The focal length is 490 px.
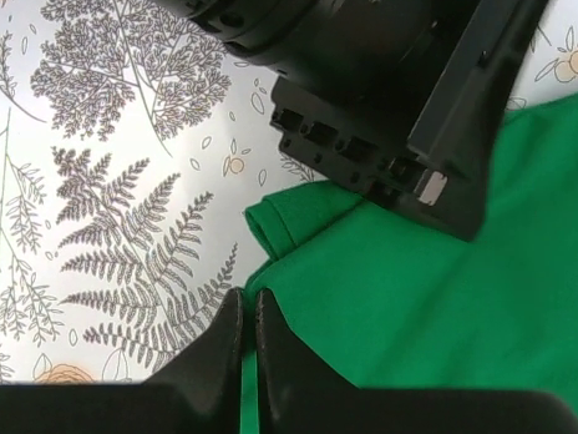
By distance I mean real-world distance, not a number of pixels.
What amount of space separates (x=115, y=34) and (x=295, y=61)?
0.502 ft

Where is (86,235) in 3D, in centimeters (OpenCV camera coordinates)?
(-10.7, 1.0, 25.3)

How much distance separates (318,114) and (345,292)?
0.243 feet

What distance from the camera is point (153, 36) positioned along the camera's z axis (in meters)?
0.245

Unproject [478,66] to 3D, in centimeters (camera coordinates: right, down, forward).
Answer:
(5.3, -4.2, 14.3)

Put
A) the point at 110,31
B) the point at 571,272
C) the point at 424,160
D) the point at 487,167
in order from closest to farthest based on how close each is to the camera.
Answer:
the point at 424,160
the point at 487,167
the point at 571,272
the point at 110,31

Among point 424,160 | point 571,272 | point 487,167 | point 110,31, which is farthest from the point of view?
point 110,31

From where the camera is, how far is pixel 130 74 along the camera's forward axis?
0.247 m

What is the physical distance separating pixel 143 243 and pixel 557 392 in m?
0.206

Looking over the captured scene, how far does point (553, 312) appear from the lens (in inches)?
8.62

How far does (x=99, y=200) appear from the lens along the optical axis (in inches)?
9.89

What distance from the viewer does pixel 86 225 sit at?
0.252 m

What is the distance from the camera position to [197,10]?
0.116 meters

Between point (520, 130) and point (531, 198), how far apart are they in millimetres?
30

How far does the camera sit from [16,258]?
257 millimetres

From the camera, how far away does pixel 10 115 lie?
0.253m

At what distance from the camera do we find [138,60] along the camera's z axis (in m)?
0.246

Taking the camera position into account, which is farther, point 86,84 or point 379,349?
point 86,84

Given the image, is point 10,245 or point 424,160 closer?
point 424,160

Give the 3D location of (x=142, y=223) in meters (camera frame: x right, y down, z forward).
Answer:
(-0.076, 0.004, 0.250)

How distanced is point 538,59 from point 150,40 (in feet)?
0.604

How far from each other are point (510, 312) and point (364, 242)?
0.079 m
